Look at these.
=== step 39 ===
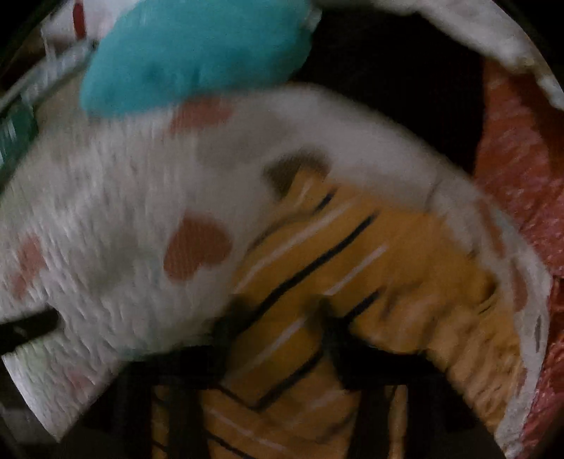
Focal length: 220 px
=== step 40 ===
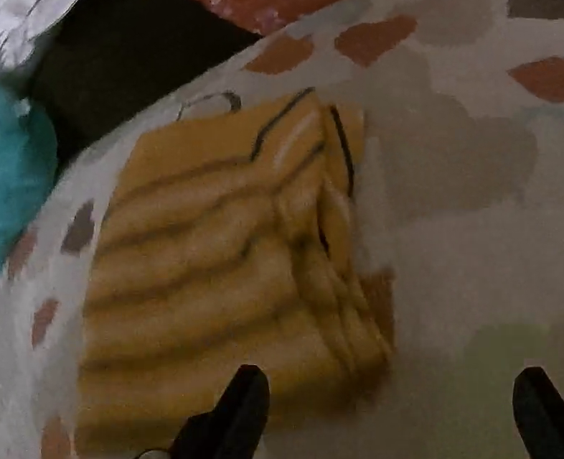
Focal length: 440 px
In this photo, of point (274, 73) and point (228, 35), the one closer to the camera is point (274, 73).
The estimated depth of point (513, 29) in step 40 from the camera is 13.5 inches.
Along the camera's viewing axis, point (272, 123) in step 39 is 9.2 inches out.
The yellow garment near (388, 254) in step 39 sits 6.7 inches from the camera.
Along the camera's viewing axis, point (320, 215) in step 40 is 10.9 inches out.
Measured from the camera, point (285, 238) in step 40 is 9.5 inches away.
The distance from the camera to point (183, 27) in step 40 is 22.6 inches.
